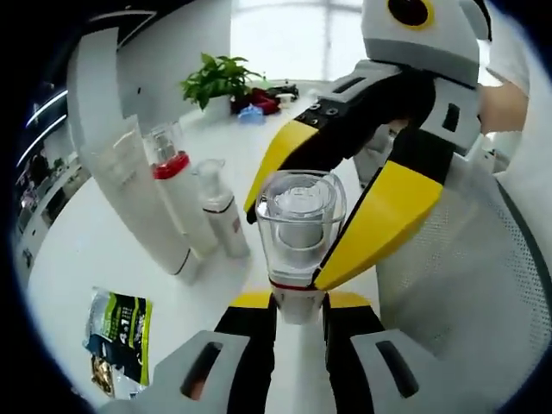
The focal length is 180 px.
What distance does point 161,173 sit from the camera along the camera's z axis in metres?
0.134

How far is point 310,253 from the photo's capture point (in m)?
0.065

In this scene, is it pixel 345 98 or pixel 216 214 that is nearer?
pixel 345 98

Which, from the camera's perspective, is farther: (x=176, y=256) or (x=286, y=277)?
(x=176, y=256)

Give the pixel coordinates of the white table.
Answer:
(77, 250)

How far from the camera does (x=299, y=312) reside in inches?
3.87

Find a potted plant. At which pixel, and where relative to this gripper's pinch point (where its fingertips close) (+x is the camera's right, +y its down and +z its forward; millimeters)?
(216, 77), offset (-365, -691, 505)

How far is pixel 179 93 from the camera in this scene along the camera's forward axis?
5.654 ft

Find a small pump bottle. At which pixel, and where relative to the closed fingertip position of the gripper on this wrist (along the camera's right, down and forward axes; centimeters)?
(222, 221), offset (-6.6, -4.2, 4.3)

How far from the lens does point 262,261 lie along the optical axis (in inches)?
8.49

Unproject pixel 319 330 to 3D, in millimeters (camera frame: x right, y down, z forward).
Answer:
(26, 118, 153)

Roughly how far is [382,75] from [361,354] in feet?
0.436

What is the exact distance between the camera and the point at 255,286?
190mm

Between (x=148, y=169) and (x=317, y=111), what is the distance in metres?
0.140

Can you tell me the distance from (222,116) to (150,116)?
2376mm

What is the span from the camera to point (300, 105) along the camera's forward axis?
102.1 cm

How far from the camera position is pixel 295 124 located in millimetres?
80

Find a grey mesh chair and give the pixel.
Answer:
(470,284)

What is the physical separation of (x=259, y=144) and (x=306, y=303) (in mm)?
482

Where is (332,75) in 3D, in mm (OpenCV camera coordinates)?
(442, -1559, 1616)

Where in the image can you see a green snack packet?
[121, 331]

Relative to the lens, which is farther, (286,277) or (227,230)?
(227,230)

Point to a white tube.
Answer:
(134, 194)
